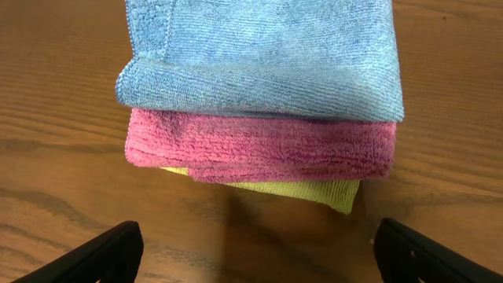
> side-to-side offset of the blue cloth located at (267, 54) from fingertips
right by 0.3 inches
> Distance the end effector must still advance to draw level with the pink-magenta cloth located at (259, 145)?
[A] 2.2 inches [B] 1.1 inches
A
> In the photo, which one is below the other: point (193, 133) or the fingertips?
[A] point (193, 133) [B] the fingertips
B
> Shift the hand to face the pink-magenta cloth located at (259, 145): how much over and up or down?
right by 0.2 inches, up by 0.3 inches
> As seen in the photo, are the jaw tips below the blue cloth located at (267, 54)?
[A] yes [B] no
A
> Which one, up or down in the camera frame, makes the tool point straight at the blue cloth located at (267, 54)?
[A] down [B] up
B
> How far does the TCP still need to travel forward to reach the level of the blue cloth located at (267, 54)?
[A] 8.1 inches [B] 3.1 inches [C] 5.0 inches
B
